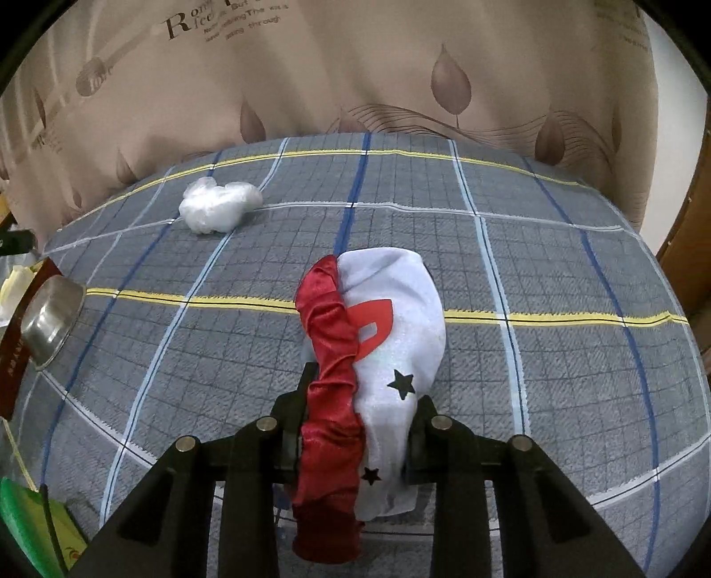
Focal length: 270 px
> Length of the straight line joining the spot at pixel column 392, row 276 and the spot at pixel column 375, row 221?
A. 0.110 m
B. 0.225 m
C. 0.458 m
A
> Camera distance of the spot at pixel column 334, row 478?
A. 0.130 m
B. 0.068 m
B
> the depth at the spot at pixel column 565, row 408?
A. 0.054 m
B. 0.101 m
B
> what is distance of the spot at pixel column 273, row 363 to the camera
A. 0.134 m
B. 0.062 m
A
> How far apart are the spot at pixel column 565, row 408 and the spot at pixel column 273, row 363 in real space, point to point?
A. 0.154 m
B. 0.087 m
A
